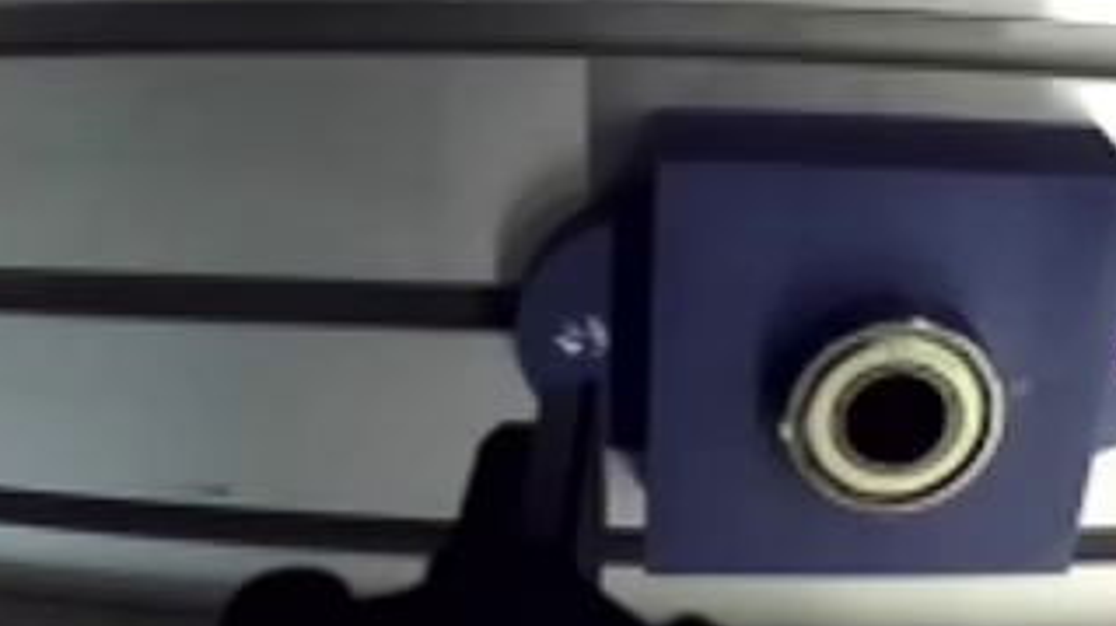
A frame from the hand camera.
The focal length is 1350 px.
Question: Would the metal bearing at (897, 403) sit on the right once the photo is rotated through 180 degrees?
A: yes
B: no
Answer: B

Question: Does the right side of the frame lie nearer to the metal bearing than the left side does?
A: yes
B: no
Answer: A

